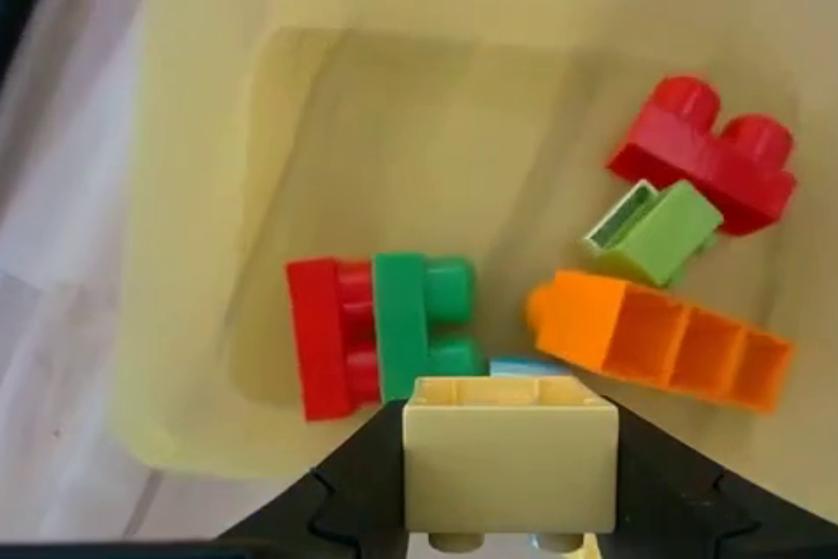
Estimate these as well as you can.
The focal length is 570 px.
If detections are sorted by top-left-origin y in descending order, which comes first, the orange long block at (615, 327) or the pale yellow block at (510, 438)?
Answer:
the pale yellow block
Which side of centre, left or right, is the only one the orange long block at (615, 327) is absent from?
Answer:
left
